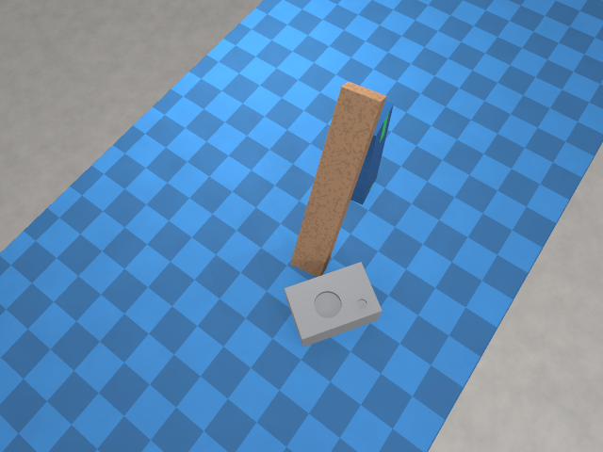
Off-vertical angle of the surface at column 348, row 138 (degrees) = 33
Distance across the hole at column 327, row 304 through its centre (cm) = 3
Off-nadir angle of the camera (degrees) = 24
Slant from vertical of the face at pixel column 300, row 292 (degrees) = 90
